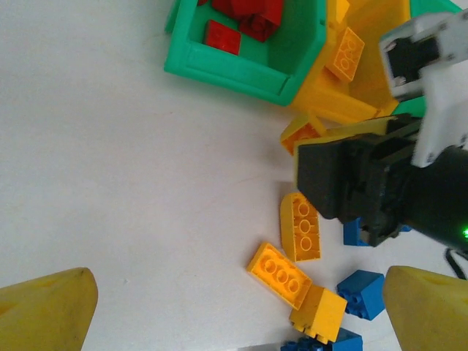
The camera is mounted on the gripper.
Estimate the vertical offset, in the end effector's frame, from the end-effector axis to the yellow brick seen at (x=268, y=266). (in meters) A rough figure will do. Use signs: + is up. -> -0.12
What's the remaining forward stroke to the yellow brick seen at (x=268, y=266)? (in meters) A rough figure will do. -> 0.13
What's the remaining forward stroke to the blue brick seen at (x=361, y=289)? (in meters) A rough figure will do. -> 0.14
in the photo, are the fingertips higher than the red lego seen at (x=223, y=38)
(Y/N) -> N
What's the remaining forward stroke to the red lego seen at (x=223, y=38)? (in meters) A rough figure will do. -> 0.22
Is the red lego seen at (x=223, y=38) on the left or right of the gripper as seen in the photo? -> left
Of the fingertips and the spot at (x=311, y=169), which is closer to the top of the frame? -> the spot at (x=311, y=169)
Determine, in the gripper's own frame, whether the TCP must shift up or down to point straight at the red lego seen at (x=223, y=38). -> up
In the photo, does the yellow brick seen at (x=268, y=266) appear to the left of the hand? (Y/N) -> N
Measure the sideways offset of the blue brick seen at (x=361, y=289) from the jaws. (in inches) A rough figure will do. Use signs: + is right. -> 5
